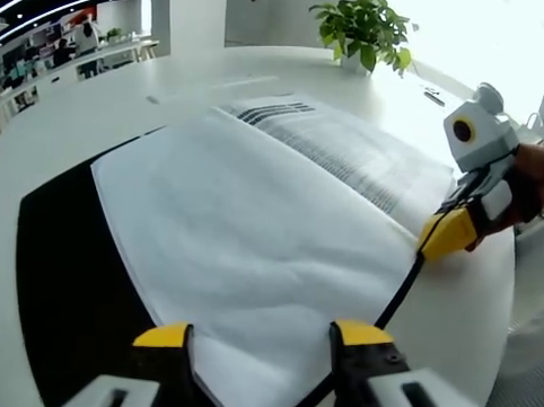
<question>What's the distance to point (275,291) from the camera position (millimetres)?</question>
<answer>136 millimetres</answer>
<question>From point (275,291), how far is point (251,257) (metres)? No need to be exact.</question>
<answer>0.03 metres</answer>
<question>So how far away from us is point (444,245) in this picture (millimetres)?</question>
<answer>142 millimetres</answer>
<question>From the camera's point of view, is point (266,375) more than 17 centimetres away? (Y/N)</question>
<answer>N</answer>
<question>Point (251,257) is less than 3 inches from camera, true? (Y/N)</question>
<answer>N</answer>
